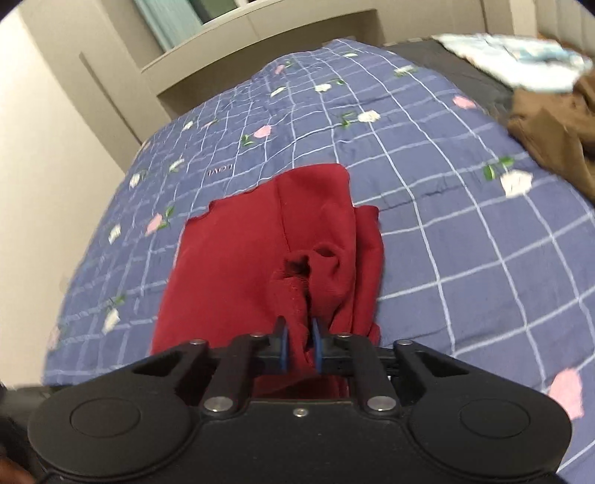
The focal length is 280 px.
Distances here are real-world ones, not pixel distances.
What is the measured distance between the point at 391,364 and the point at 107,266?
0.57 meters

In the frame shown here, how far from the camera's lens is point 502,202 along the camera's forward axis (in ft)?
0.78

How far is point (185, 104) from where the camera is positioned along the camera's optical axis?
1.58 m

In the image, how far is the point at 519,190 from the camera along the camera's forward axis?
23.3cm

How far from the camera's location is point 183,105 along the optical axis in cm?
156.3

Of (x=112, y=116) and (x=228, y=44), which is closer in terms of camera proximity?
(x=228, y=44)

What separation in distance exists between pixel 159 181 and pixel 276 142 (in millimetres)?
328

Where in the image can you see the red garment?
(230,272)

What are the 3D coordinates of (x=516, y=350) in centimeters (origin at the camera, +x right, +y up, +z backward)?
(16.6, -7.2, -15.7)

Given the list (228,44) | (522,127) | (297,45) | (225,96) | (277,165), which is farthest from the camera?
(297,45)

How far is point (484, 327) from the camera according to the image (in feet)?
0.59

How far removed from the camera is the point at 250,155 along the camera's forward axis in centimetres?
51.0

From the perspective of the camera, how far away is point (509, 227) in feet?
0.71

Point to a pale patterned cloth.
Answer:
[520,63]

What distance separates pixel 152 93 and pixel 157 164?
1001mm

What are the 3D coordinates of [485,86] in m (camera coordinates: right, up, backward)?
(0.432, 0.399, -0.454)

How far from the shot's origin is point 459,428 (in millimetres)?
43

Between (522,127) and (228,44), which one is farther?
(228,44)

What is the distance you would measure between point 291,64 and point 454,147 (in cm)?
73.0
